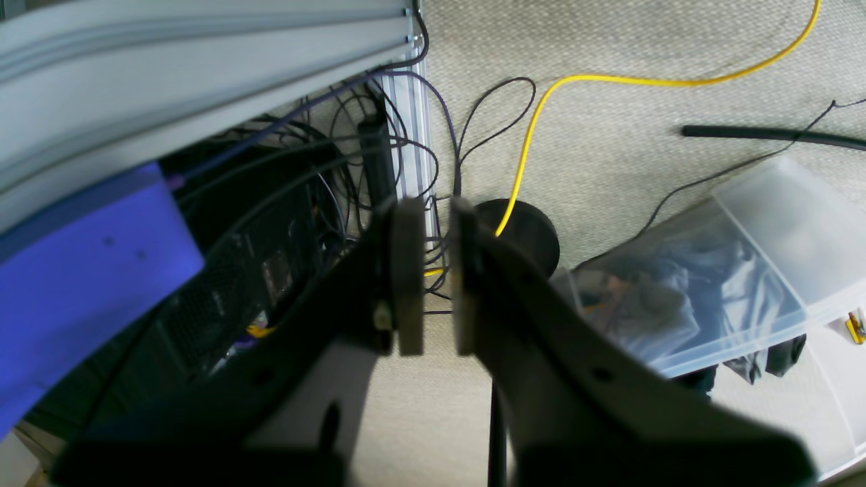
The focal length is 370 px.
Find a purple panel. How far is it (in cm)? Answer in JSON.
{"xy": [74, 270], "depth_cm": 11.2}
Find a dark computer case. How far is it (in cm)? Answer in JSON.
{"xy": [230, 285], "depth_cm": 47.5}
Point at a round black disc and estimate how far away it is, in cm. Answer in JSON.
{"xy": [523, 234], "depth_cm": 70.7}
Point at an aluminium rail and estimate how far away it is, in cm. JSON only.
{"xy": [203, 74], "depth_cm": 17.9}
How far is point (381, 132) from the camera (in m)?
0.640
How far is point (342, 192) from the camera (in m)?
0.726
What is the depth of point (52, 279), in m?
0.106
